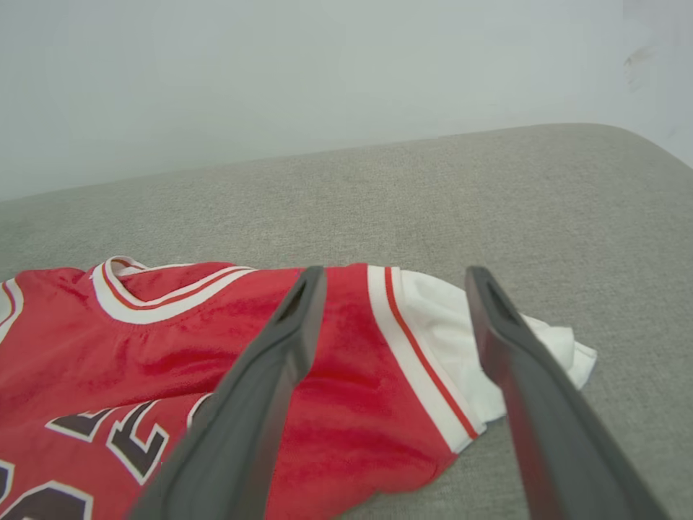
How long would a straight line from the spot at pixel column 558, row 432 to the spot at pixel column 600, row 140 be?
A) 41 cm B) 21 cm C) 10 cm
A
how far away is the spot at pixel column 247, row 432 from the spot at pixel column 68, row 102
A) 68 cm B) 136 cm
A
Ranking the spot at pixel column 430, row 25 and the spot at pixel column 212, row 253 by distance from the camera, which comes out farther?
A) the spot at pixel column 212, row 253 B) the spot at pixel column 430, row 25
B
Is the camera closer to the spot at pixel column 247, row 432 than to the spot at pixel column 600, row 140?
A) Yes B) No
A
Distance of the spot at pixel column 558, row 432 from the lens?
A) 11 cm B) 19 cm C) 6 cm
C
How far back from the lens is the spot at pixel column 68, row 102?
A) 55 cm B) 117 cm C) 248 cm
A
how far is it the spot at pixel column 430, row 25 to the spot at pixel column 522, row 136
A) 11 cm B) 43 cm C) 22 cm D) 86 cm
C
